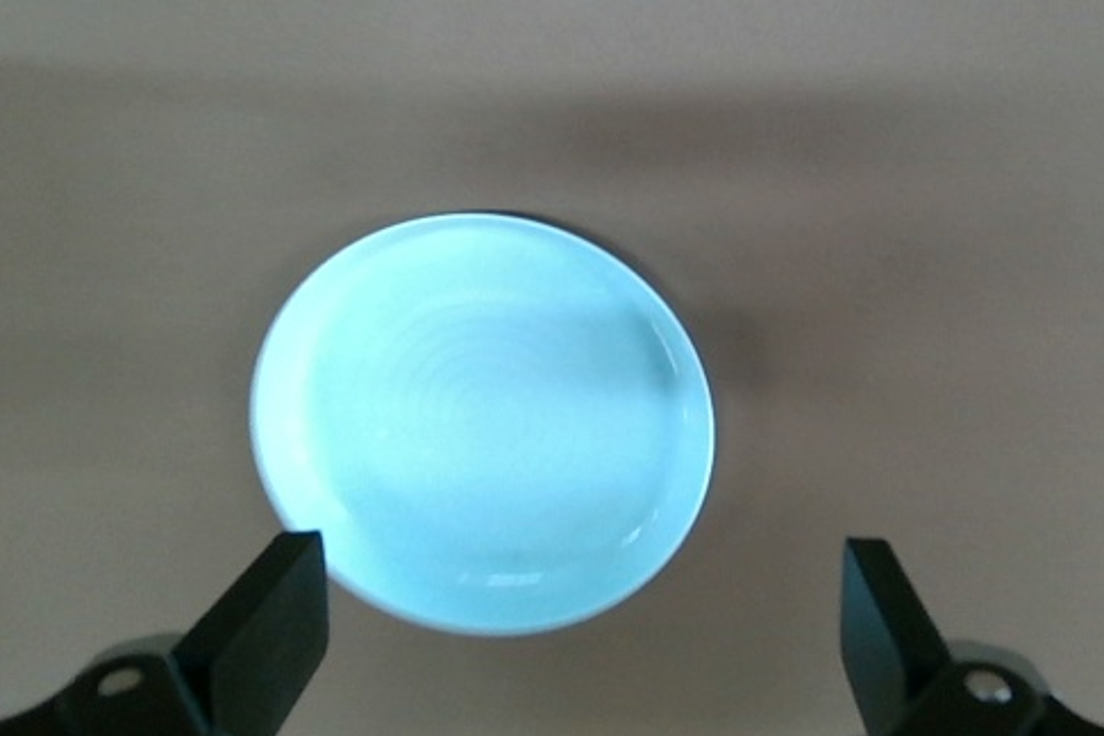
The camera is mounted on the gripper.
The camera sees the plate seen at (480,400) at a depth of 36.2 cm.
The real-world width of the plate seen at (480,400) is close to 18.9 cm.
